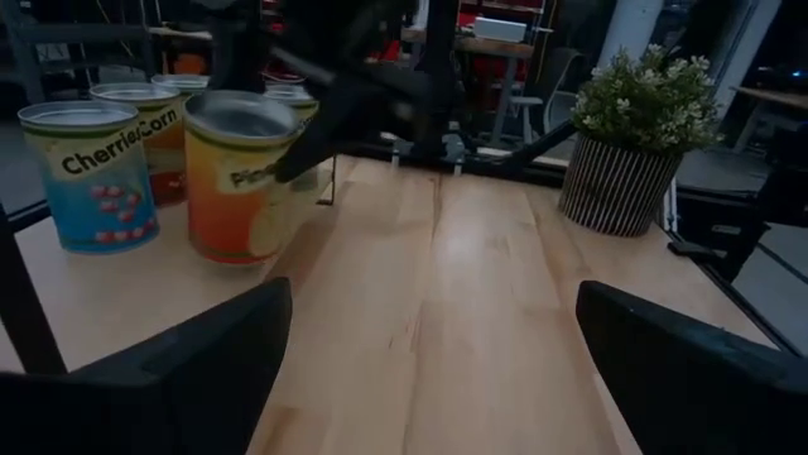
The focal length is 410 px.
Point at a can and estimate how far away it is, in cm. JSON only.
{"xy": [82, 133], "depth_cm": 26.8}
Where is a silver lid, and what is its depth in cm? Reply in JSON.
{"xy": [240, 114], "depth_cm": 26.9}
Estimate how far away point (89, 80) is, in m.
3.714
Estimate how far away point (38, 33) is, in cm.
292.7
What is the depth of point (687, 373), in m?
0.073
